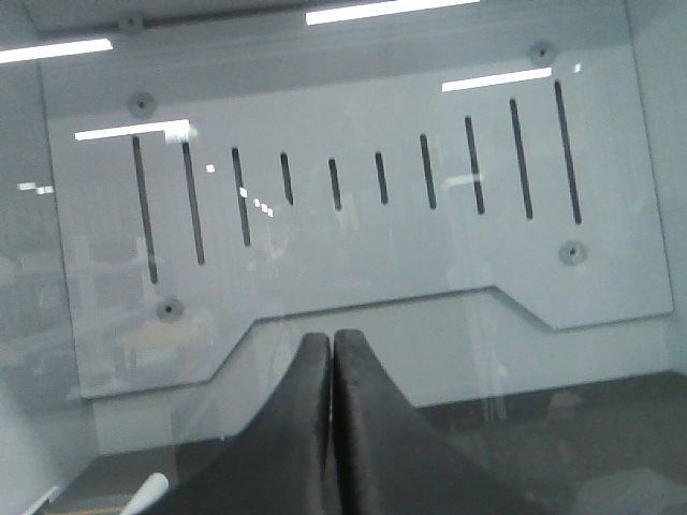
[request] Report the depth value at the slotted back panel at [353, 247].
[reply] Around 43.1 in
[request] Is the separation between point [295, 289] and the camera under 70 in?
[reply] Yep
[request] How far into the scene is point [22, 111], counting from the camera?
[reply] Around 40.3 in
[request] From this vantage point, how far off is point [634, 88]?
[reply] Around 44.7 in
